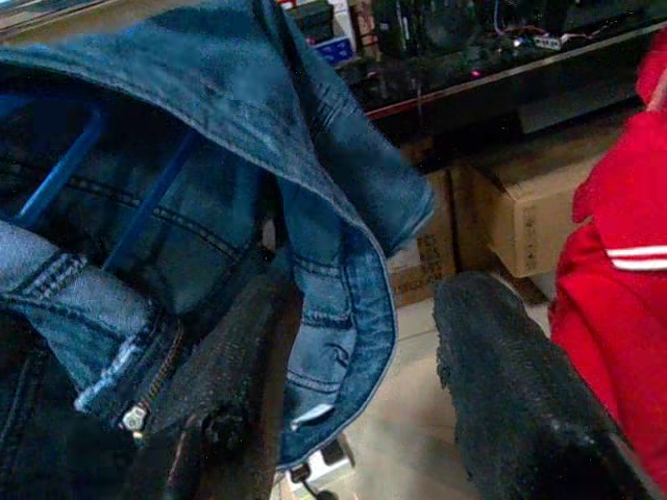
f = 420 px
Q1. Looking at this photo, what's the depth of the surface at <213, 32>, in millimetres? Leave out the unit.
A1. 201

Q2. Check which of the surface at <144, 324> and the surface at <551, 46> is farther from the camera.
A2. surface at <551, 46>

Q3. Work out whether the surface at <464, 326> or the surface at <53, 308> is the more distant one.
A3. surface at <53, 308>

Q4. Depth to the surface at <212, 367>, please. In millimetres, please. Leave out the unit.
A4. 66

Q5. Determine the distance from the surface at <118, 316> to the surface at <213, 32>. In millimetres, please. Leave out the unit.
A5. 138

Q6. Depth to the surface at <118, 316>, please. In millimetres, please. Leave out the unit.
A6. 183

